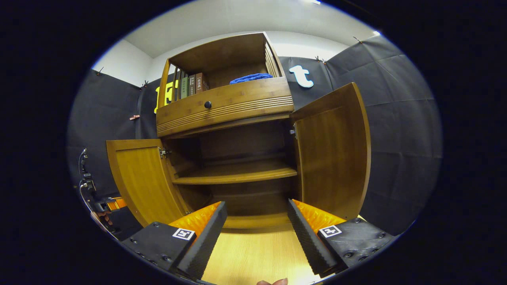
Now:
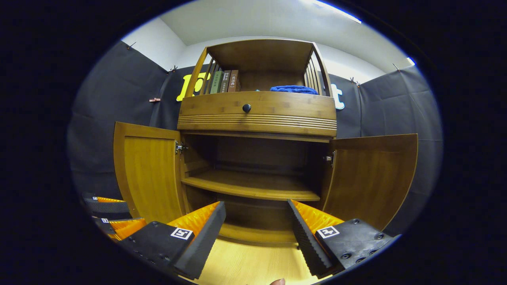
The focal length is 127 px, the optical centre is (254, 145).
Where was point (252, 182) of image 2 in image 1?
[236, 170]
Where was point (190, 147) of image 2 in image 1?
[173, 151]
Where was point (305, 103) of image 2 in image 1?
[258, 88]
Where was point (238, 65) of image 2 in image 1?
[202, 68]
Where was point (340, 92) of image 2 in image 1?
[306, 72]
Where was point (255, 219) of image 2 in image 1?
[251, 207]
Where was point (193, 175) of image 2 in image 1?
[182, 176]
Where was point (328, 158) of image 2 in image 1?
[291, 131]
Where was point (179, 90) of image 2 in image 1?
[154, 103]
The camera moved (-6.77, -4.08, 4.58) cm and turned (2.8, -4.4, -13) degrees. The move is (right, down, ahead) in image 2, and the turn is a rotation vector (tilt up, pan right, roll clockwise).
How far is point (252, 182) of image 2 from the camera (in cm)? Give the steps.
Same point in image 1: (236, 170)
Lens distortion: too large to triangulate
Depth by eye ≈ 55.1 cm
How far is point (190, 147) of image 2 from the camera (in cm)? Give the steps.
Same point in image 1: (173, 151)
Lens distortion: too large to triangulate
Depth by eye ≈ 51.5 cm
